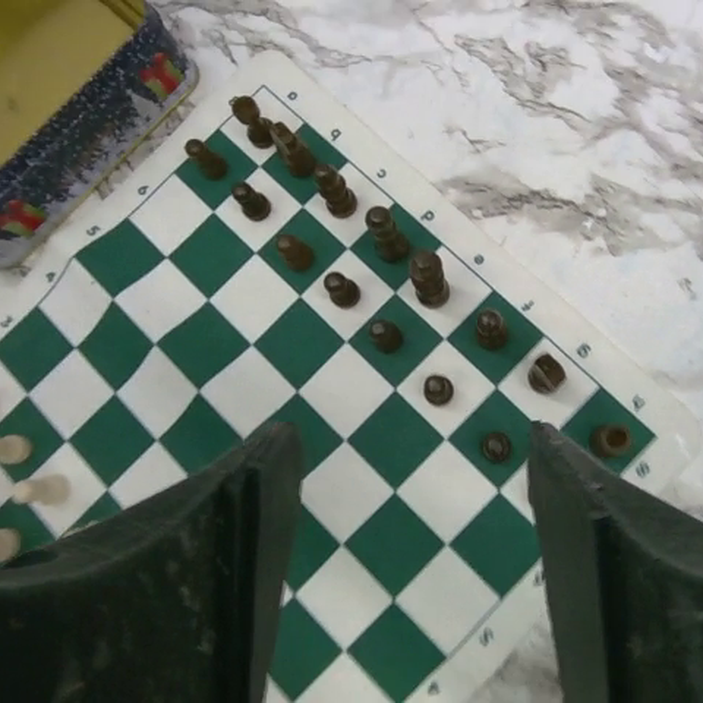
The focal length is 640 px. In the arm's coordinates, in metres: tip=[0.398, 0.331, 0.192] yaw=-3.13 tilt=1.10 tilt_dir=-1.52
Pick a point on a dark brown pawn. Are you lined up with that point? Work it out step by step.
Dark brown pawn: at (213, 167)
Spot straight below the gripper: (457, 469)
Offset right in the image ≈ -0.134 m
Offset up in the image ≈ 0.169 m
Image right, in the arm's axes = (cos(yaw), sin(yaw)) = (cos(-3.13), sin(-3.13)) = (-1.000, -0.012)
Image up, in the arm's axes = (-sin(yaw), cos(yaw)) = (0.012, -1.000)
Move = offset right * image right + offset up * image up = -0.134 * (-1.000, -0.012) + 0.169 * (0.012, -1.000) = (0.136, -0.167) m
Target = tip + move = (0.398, 0.331) + (0.136, -0.167) = (0.534, 0.164) m
Distance to move = sqrt(0.136^2 + (-0.167)^2) = 0.215 m
Lined up (within 0.02 m)? 0.215 >= 0.02, so no
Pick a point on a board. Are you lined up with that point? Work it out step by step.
Board: at (164, 343)
Spot straight below the gripper: (457, 469)
Offset right in the image ≈ -0.160 m
Offset up in the image ≈ 0.071 m
Image right, in the arm's axes = (cos(yaw), sin(yaw)) = (cos(-3.13), sin(-3.13)) = (-1.000, -0.012)
Image up, in the arm's axes = (-sin(yaw), cos(yaw)) = (0.012, -1.000)
Move = offset right * image right + offset up * image up = -0.160 * (-1.000, -0.012) + 0.071 * (0.012, -1.000) = (0.161, -0.069) m
Target = tip + move = (0.398, 0.331) + (0.161, -0.069) = (0.559, 0.262) m
Distance to move = sqrt(0.161^2 + (-0.069)^2) = 0.175 m
Lined up (within 0.02 m)? 0.175 >= 0.02, so no
